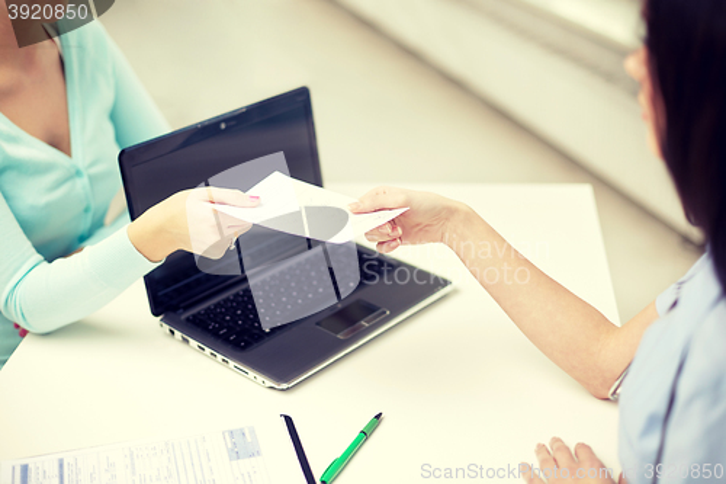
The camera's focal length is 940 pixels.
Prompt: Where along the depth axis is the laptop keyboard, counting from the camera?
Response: 1.22 metres.

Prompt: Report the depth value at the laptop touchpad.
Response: 1.22 metres.

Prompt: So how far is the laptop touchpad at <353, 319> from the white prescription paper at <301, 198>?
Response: 0.17 metres.

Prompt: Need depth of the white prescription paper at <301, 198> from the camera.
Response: 1.20 metres.

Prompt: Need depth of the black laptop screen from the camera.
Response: 1.25 metres.

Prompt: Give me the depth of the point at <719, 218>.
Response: 0.86 metres.

